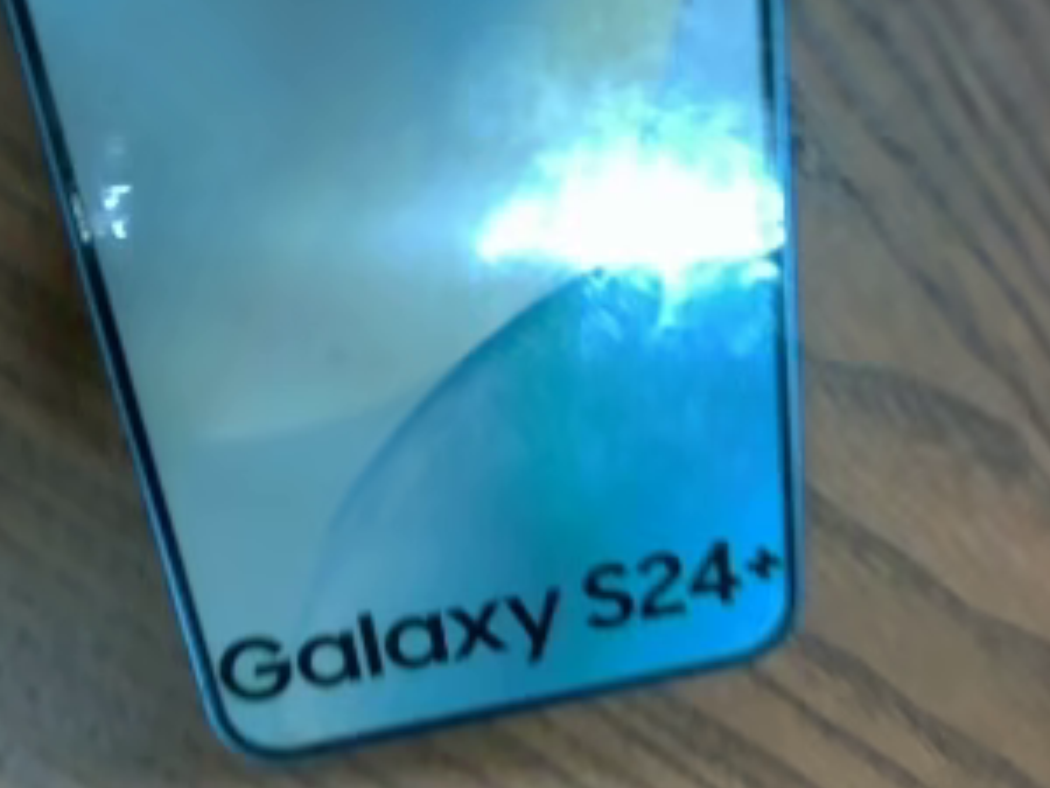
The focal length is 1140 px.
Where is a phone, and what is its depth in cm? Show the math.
Position in the image: (414, 124)
Edge pixels: (102, 337), (791, 303)
Size in pixels = sqrt((791 - 102)^2 + (337 - 303)^2) = 690 px
Physical size ≈ 7.5 cm
Depth = focal length * physical size / size in pixels = 1140 * 7.5 / 690 = 12.4 cm
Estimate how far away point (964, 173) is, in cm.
13.2
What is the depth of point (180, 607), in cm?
13.6
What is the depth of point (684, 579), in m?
0.138
